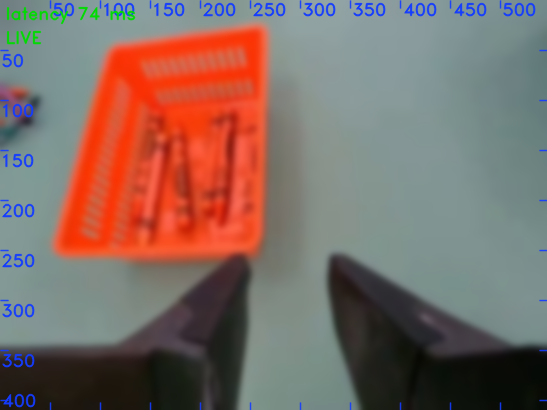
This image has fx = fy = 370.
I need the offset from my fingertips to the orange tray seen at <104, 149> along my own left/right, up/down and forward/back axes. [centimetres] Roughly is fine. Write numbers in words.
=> eleven centimetres left, then one centimetre up, then fifteen centimetres forward
